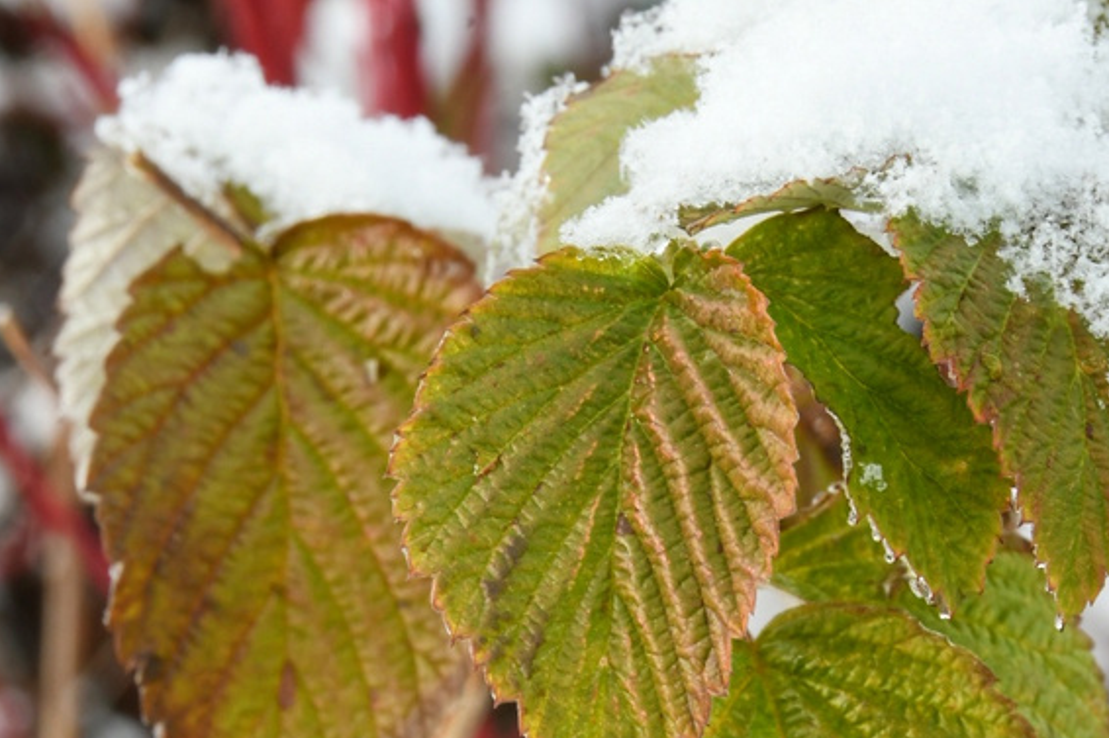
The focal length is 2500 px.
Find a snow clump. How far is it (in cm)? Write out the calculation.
Pixel: (296, 147)
Edges: (124, 104), (492, 198)
Size in the image = √((492 − 124)² + (198 − 104)²) = 380 px
Physical size ≈ 3.3 cm
Distance = focal length × physical size / size in the image = 2500 × 3.3 / 380 = 21.7 cm
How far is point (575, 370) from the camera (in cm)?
17.3
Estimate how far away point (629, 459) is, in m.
0.17
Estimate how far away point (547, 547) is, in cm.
17.0
